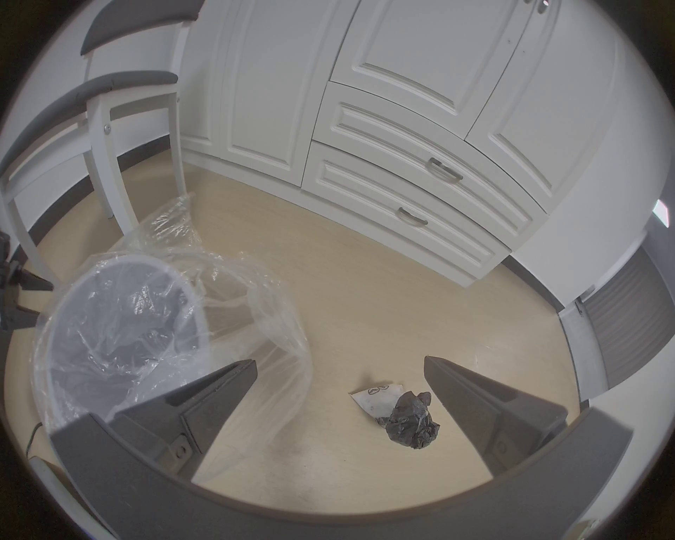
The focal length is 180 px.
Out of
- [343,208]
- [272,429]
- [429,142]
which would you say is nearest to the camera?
[272,429]

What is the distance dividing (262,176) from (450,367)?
0.78 metres

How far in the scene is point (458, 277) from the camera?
0.67 m

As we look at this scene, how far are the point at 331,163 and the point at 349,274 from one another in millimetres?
355

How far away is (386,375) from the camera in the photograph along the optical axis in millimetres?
388

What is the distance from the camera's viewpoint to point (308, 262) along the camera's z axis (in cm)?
53.3

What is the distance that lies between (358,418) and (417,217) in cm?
58.6

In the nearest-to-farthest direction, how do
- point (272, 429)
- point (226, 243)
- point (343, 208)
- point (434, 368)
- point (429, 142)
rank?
point (434, 368) → point (272, 429) → point (429, 142) → point (226, 243) → point (343, 208)

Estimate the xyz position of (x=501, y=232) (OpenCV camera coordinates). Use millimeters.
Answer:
(547, -126, 474)

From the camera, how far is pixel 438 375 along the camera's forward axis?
7.7 centimetres

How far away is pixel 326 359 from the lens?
0.38m

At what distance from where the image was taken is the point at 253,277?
0.44 meters

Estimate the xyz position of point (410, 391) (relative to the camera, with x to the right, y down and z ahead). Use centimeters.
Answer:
(11.4, 18.9, 24.1)

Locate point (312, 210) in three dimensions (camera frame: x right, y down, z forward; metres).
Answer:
(-0.096, -0.235, 0.686)

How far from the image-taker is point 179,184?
17.76 inches

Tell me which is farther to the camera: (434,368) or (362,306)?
(362,306)

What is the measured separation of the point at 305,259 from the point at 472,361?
641 mm

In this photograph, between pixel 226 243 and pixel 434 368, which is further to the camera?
pixel 226 243

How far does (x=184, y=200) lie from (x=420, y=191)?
79.8 cm

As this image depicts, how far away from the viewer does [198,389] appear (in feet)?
0.16

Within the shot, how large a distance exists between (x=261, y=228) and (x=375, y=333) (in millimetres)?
471

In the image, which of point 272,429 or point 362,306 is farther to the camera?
point 362,306

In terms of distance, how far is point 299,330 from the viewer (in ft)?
1.31
